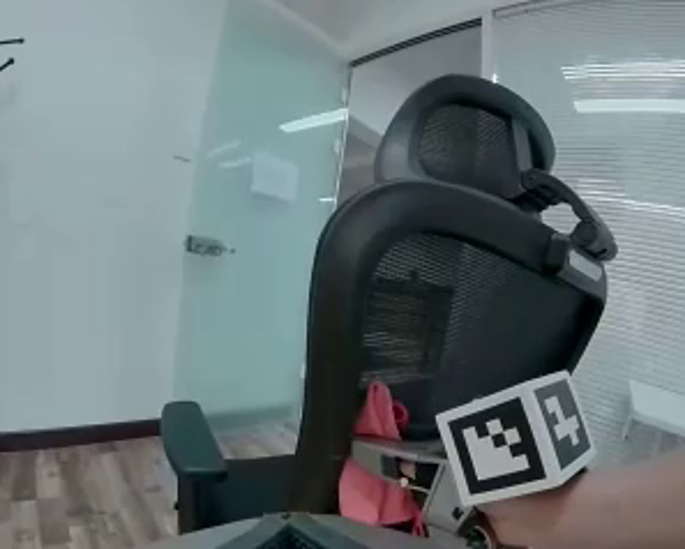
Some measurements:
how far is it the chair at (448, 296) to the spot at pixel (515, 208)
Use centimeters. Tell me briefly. approx 9.9 cm
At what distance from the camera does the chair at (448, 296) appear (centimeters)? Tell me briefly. Roughly 32.0 cm.
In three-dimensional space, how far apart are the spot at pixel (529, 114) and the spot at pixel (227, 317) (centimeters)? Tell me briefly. About 158.8 cm apart.
